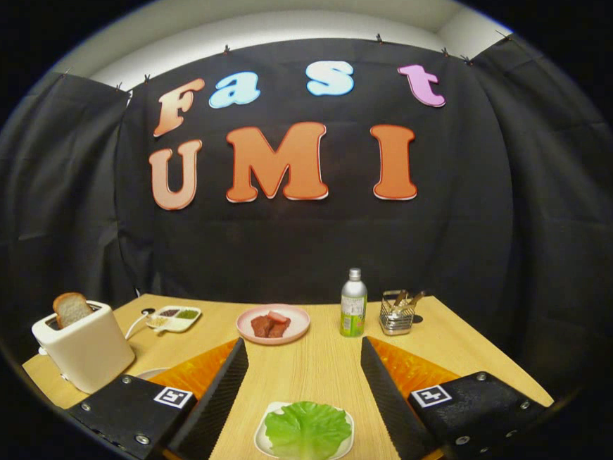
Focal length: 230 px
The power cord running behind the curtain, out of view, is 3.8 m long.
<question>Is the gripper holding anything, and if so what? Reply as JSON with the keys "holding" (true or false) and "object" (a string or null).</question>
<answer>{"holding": false, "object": null}</answer>
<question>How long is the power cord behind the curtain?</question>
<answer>The power cord is 3.8 m long.</answer>
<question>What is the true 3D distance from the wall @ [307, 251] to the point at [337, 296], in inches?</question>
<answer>8.6</answer>
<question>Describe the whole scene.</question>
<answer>A wooden table is set with food and kitchen items, including a toaster, plates, a bottle and a small wire basket. Behind it hangs a black curtain with large colorful letters spelling "Fast UMI". The open jaws of a gripper reach in from the bottom of the view.</answer>
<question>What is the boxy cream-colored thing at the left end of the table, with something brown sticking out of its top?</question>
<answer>A toaster with bread</answer>
